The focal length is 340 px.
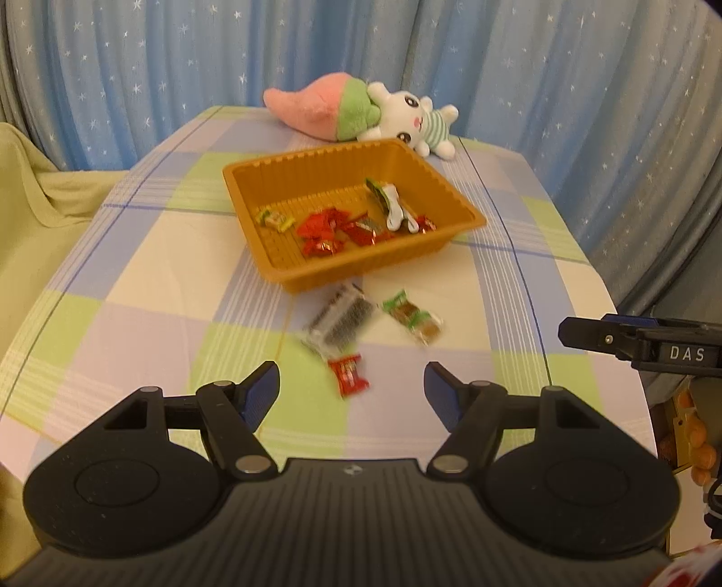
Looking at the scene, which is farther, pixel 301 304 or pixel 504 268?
pixel 504 268

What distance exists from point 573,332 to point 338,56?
84.9cm

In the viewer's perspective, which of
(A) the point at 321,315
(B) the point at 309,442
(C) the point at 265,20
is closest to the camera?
(B) the point at 309,442

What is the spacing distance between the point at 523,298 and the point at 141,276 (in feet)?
1.568

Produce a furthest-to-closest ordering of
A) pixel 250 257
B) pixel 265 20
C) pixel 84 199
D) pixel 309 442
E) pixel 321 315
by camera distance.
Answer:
pixel 84 199, pixel 265 20, pixel 250 257, pixel 321 315, pixel 309 442

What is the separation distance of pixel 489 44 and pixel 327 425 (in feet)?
2.738

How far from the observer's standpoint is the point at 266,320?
13.17 inches

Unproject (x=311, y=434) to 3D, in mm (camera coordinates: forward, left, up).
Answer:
(263, 35, -125)

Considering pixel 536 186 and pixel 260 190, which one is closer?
pixel 260 190

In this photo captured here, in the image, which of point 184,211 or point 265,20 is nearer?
point 184,211

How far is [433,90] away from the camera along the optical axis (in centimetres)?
73.5

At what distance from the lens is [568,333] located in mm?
178

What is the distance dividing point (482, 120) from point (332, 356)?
0.736 metres

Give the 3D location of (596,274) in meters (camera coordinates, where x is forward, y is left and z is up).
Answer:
(0.448, -0.401, 0.018)

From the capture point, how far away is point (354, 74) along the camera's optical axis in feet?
2.371

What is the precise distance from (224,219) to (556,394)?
17.15 inches

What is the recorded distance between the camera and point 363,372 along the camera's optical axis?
30.9 centimetres

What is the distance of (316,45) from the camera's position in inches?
26.79

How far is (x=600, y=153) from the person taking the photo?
718 millimetres

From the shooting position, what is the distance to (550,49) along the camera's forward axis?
53.3 cm

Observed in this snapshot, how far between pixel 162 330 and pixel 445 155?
57.1cm

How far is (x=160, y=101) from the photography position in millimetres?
751

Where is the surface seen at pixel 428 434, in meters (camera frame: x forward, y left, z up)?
(0.273, -0.068, -0.131)
